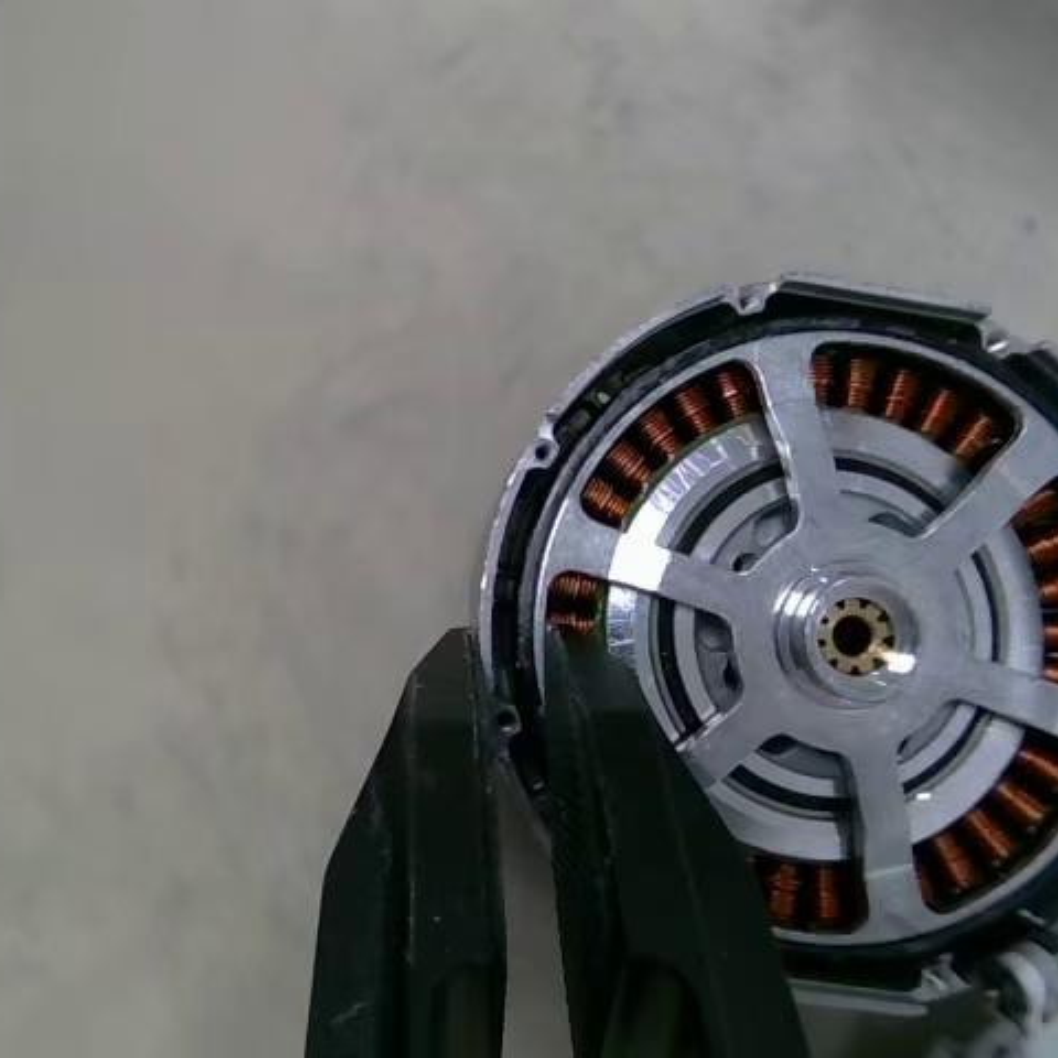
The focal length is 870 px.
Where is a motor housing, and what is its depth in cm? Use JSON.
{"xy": [825, 640], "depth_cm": 9.5}
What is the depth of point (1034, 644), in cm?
9.9
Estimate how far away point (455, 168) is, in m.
0.129
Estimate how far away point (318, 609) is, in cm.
11.3
